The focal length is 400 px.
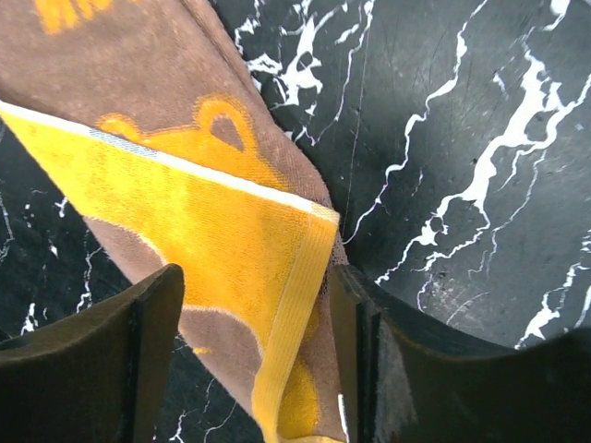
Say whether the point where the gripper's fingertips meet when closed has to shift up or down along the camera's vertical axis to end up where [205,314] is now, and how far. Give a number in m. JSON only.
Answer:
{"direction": "down", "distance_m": 0.030}

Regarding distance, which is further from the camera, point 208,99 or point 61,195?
point 61,195

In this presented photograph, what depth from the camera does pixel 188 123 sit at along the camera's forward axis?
0.673ft

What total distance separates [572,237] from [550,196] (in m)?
0.02

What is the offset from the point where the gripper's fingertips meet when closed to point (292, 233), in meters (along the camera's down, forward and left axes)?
(-0.013, 0.049, -0.013)

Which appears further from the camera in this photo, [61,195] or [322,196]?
[61,195]

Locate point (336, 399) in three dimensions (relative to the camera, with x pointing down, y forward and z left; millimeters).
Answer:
(102, 228, -23)

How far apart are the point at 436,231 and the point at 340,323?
91 millimetres

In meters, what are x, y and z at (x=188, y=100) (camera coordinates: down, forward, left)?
(-0.061, 0.199, 0.054)

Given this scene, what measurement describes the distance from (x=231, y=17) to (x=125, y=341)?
0.553 ft

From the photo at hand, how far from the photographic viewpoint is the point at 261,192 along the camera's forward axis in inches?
7.91

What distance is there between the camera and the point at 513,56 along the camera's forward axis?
0.554ft

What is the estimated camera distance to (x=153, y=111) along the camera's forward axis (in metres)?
0.21

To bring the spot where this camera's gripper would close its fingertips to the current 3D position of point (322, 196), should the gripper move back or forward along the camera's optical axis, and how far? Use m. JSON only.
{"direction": "forward", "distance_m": 0.046}

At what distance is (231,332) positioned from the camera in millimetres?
204

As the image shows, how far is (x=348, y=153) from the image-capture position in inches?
7.73

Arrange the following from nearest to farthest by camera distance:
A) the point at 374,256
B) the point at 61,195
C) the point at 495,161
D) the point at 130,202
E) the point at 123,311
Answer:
1. the point at 123,311
2. the point at 495,161
3. the point at 374,256
4. the point at 130,202
5. the point at 61,195

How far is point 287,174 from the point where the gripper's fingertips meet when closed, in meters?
0.06

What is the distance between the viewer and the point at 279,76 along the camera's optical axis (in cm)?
19.6

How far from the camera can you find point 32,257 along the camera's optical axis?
0.27m

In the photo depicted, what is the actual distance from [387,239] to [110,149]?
0.529 feet

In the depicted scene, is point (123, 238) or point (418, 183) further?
point (123, 238)

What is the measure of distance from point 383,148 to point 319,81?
44 mm

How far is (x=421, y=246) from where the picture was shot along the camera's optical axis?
198 mm

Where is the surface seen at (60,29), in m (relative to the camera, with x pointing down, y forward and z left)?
(-0.108, 0.219, 0.133)

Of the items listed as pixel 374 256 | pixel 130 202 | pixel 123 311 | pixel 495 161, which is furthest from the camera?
pixel 130 202

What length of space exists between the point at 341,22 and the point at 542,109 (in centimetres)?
9.4
